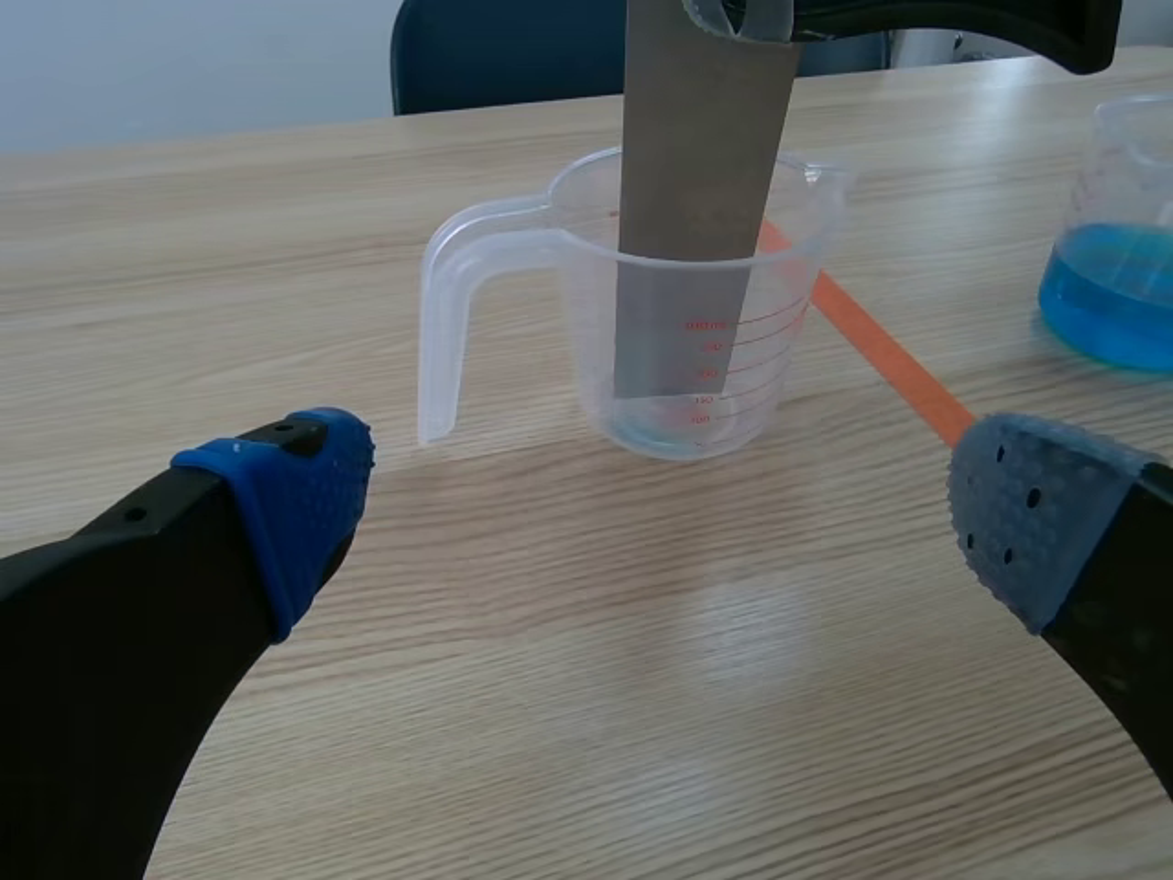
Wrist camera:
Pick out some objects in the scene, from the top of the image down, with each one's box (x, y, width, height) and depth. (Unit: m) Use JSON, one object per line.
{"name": "dark blue chair", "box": [390, 0, 497, 116], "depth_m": 0.626}
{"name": "knife with black handle", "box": [614, 0, 508, 398], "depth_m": 0.192}
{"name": "beaker with blue liquid", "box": [1039, 95, 134, 277], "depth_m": 0.292}
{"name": "clear plastic measuring cup", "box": [418, 150, 434, 310], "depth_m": 0.230}
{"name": "orange strip", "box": [759, 222, 216, 225], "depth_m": 0.309}

